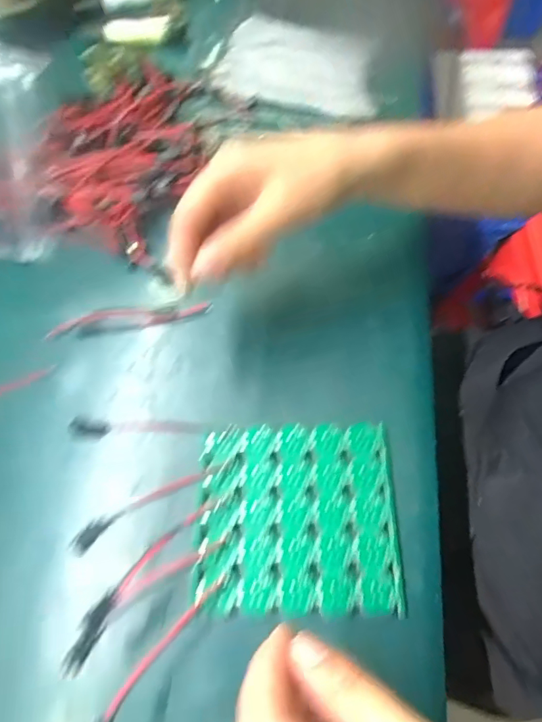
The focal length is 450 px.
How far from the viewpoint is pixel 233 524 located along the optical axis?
0.272 metres

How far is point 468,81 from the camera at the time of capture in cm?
98.0

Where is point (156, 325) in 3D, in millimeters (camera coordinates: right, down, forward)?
(-87, -27, 344)

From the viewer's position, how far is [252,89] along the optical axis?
445mm

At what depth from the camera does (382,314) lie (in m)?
0.339

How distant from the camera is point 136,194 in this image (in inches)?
15.05

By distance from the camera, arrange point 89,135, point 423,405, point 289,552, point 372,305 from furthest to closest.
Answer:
point 89,135 > point 372,305 > point 423,405 > point 289,552

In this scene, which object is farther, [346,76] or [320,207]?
[346,76]

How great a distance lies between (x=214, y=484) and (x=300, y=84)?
389 millimetres

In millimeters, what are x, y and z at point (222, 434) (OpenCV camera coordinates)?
(-32, 48, 296)

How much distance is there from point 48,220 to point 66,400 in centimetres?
16.2

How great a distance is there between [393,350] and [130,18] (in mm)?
477

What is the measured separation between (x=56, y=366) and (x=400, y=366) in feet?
0.819

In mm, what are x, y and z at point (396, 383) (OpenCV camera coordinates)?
(88, 16, 319)

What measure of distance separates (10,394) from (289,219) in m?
0.233

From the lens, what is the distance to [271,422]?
311 mm

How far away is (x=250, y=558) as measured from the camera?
26.3 cm

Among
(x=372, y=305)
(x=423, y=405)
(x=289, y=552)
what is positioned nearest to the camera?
(x=289, y=552)

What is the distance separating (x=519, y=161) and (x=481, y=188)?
32 mm

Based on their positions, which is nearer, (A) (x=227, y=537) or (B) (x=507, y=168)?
(A) (x=227, y=537)

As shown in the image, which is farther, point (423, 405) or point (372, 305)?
point (372, 305)

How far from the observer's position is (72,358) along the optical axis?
33.2 cm

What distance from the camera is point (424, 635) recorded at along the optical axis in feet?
0.812
